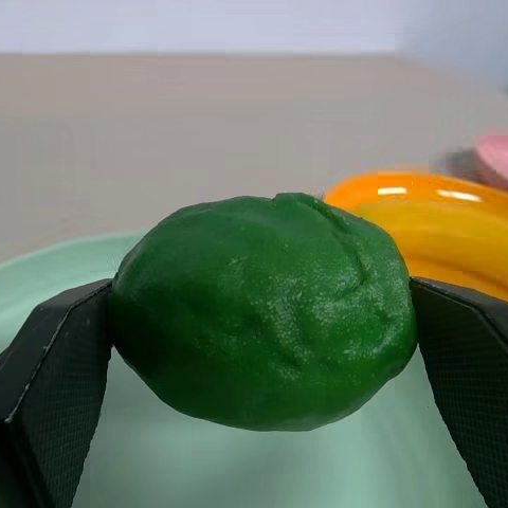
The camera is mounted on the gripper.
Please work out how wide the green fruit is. That'd be about 64 mm.
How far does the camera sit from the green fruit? Depth: 74 mm.
